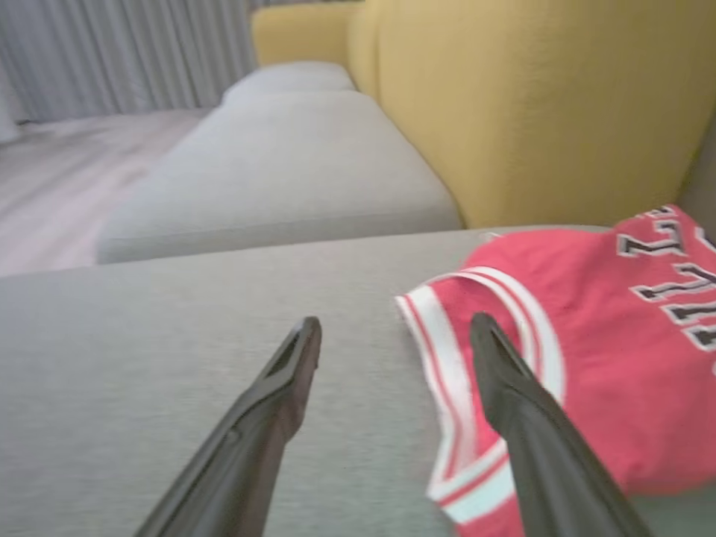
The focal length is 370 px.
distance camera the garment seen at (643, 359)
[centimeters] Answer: Estimated at 15.7 cm.
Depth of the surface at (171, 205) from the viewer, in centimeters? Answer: The surface at (171, 205) sits about 57.2 cm away.
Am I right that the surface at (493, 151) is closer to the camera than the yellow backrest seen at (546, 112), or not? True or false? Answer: false
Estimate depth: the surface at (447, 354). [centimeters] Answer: The camera is 20.5 cm from the surface at (447, 354).
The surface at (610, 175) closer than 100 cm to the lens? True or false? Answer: true
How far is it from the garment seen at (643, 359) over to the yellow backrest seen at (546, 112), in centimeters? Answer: Approximately 38.7 cm.
